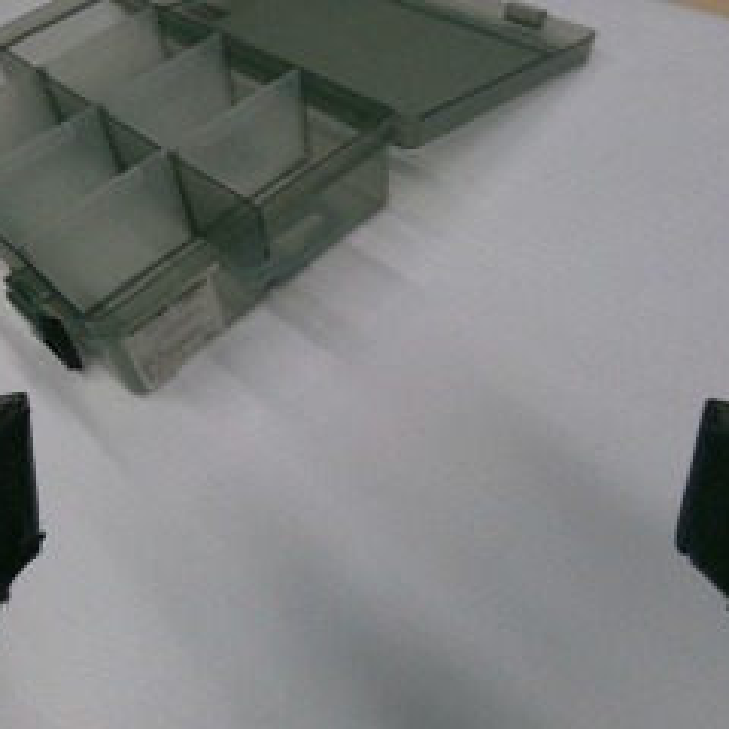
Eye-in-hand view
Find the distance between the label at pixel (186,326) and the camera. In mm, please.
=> Estimated at 216 millimetres.
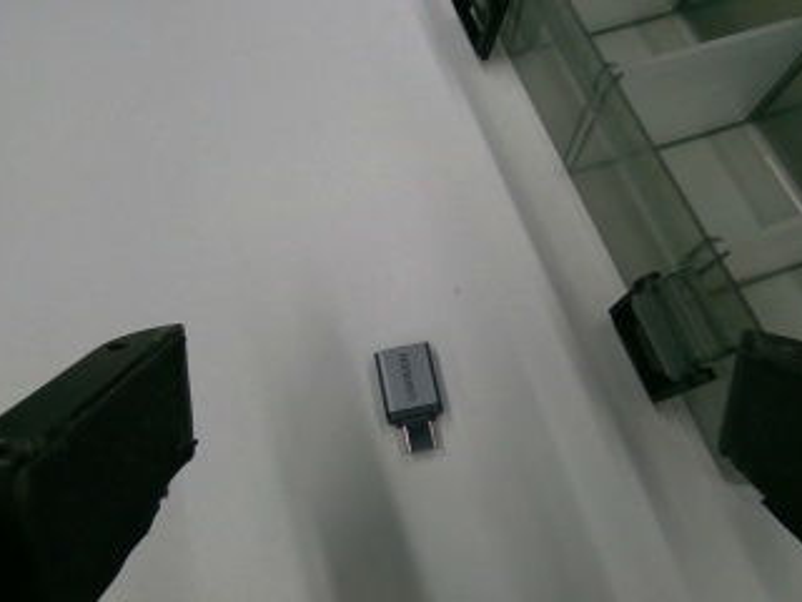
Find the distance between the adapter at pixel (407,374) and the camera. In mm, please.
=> Estimated at 138 millimetres.
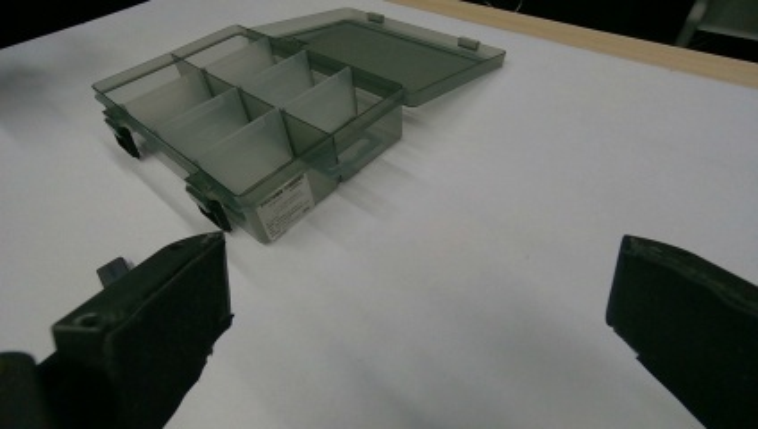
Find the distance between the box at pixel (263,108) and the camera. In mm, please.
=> Estimated at 259 millimetres.
